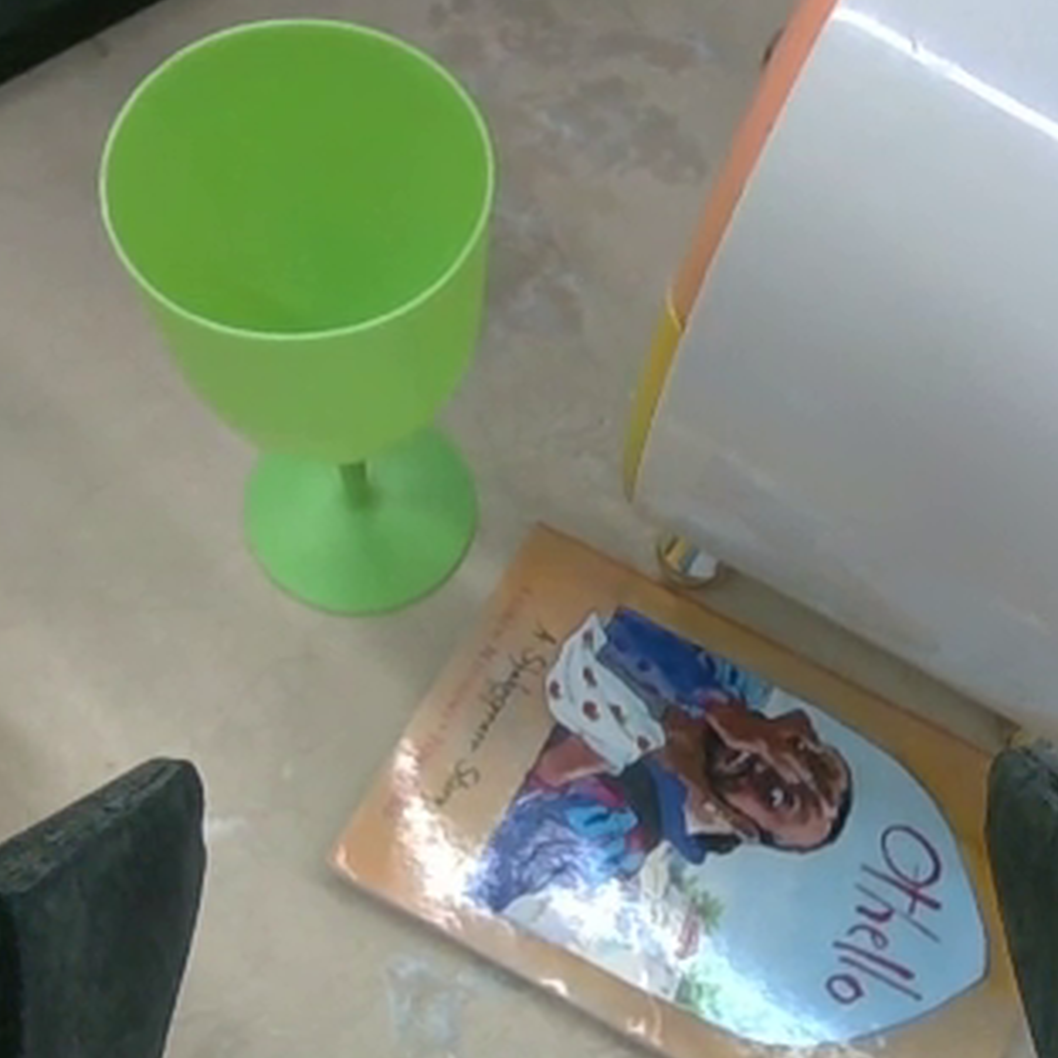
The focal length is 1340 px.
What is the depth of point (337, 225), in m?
0.341
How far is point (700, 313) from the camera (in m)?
0.260
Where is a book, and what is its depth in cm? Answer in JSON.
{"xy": [662, 818], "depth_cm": 40.2}
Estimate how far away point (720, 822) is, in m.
0.403
